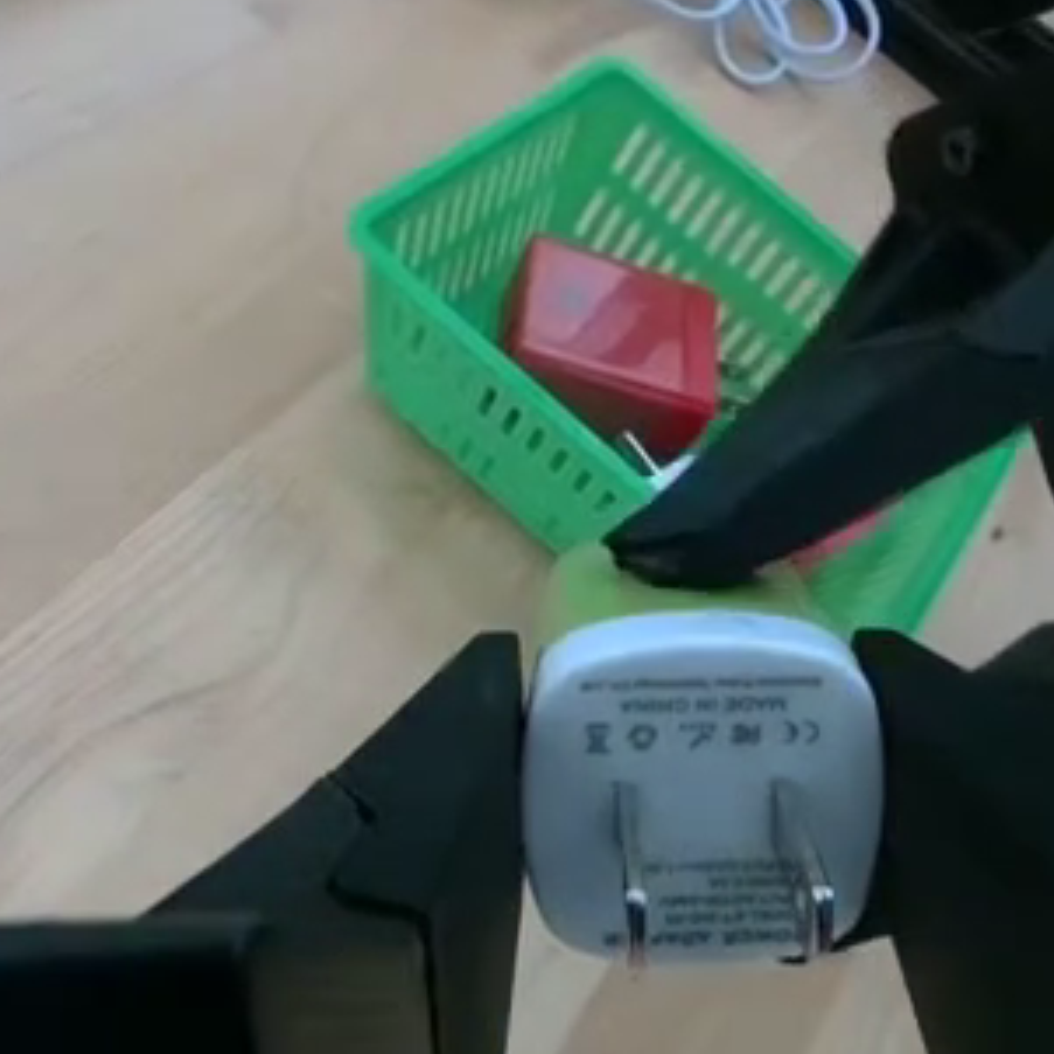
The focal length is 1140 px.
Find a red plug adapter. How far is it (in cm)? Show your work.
Position in the image: (611, 323)
Opposite edges: (506, 315), (715, 385)
Span in pixels = sqrt((715 - 506)**2 + (385 - 315)**2) = 220 px
Real span ~ 5.7 cm
Distance = focal length * real span / span in pixels = 1140 * 5.7 / 220 = 29.5 cm
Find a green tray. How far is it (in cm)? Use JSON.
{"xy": [604, 169], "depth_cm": 32.1}
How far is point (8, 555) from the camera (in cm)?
23.9
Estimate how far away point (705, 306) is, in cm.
31.1
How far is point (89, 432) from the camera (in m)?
0.260
